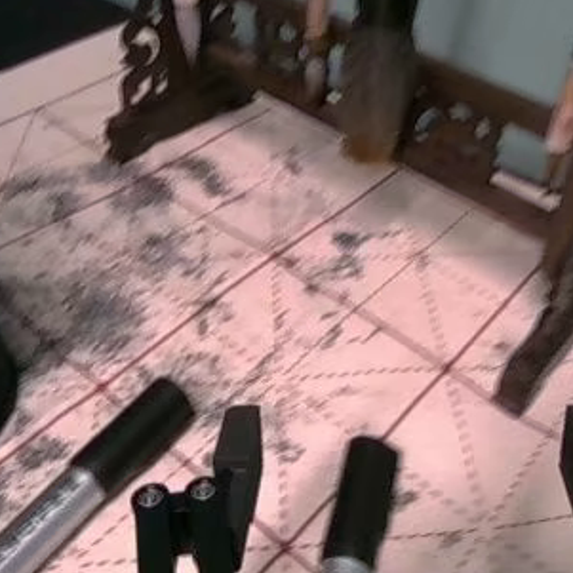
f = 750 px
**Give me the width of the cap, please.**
1.9 cm.

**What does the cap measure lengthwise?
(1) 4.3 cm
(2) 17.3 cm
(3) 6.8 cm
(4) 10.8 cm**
(1) 4.3 cm

